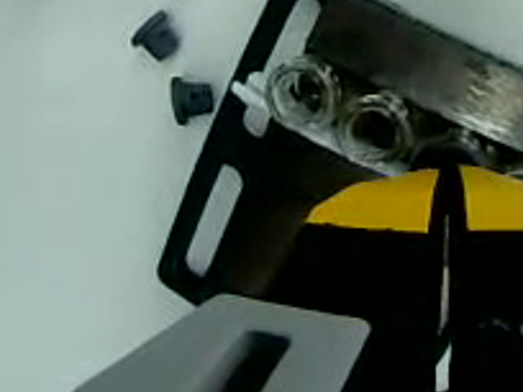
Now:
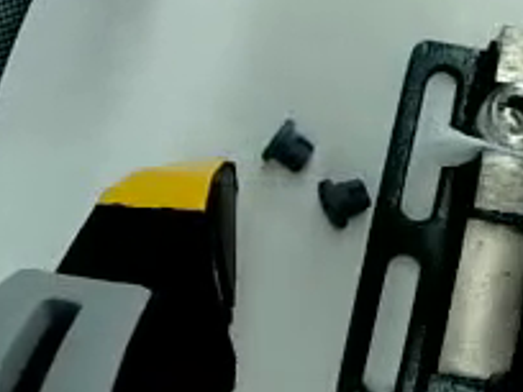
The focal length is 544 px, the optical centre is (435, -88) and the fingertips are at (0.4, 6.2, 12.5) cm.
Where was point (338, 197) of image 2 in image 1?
[181, 97]
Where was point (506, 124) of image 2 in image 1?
[297, 103]
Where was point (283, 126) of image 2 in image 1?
[153, 17]
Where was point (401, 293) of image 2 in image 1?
[226, 197]
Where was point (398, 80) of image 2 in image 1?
out of view
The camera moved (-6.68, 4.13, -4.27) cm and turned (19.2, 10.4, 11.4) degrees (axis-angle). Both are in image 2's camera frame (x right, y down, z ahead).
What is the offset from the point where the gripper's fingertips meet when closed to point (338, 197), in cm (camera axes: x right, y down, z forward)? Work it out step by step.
In image 1: (181, 97)
Lens distortion: too large to triangulate
Depth ≈ 16.6 cm
Right of the camera ≈ -3.3 cm
Down from the camera ≈ 9.8 cm
Offset = (right, down, depth) - fingertips = (-3.3, 9.8, 16.6) - (0.4, 6.2, 12.5) = (-3.7, 3.6, 4.1) cm
Is that point where the fingertips would close? no
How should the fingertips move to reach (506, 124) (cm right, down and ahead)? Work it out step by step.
In image 1: (297, 103)
Lens distortion: large, but it has little effect on this depth
Corrected for the turn = (297, 103) rotated by (-19.2, -10.4, -11.4) degrees = (216, 414)
Shift in x = 216 - 506 = -290 px
Pixels from centre = 216 - 435 = -219 px
Depth = (focal length · move right - pixels from centre · move ahead) / shift = (544 · (-6.68) - (-219) · (-4.27)) / (-290) = (-3633.92 - 935.13) / (-290) = -4569.05 / (-290) = 15.8 cm
Right of the camera ≈ 2.2 cm
Down from the camera ≈ 6.5 cm
Offset = (right, down, depth) - fingertips = (2.2, 6.5, 15.8) - (0.4, 6.2, 12.5) = (1.8, 0.3, 3.3) cm
Is that point where the fingertips would close? no
